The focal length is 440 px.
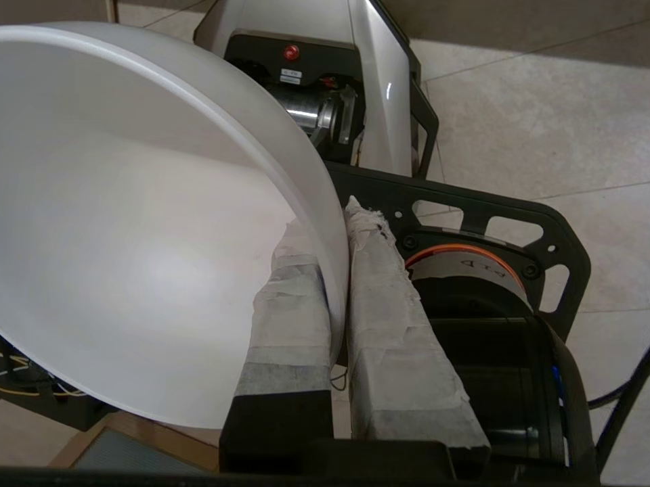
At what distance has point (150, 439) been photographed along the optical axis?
6.415 feet

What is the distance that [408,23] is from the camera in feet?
3.200

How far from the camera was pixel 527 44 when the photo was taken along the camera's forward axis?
93.6cm

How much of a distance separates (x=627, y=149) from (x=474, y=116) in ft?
1.069

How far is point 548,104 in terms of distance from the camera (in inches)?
38.44

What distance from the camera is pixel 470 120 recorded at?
1039mm

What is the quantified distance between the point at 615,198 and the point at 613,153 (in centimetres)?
10.9

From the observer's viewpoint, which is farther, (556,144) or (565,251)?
(556,144)

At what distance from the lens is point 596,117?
37.94 inches

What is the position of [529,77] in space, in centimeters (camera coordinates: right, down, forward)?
(43.8, -35.7, 96.2)

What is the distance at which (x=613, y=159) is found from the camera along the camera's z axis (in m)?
0.994

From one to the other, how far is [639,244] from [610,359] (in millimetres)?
356

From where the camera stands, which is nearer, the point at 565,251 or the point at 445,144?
the point at 565,251

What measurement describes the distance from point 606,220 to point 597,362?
43.7cm

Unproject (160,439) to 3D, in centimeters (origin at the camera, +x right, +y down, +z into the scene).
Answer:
(-76.2, 90.8, 196.5)

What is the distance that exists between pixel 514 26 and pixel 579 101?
21.4 cm

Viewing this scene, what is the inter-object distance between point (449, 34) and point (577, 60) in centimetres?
26.4

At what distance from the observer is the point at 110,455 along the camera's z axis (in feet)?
6.313

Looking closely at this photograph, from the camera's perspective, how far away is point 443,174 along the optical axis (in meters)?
1.116

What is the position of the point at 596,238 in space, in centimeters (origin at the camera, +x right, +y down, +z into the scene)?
(65.1, -1.2, 108.6)
